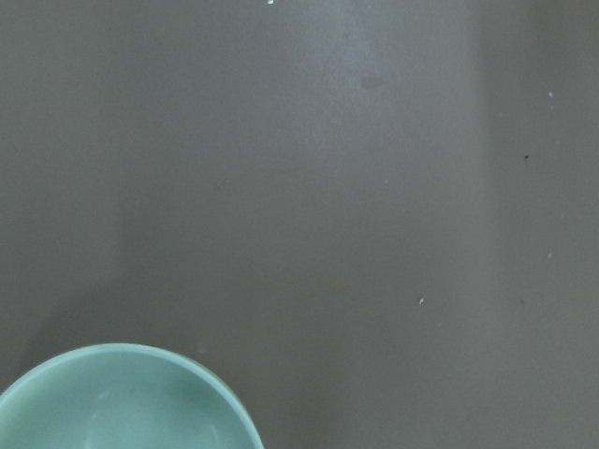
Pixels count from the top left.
Point [7, 369] is at a depth of 24 cm.
The estimated depth of point [18, 33] from the camera is 26 cm.
Point [555, 199] sits 26 cm from the camera.
As the crow flies, point [143, 44] to point [18, 33] is 8 cm.
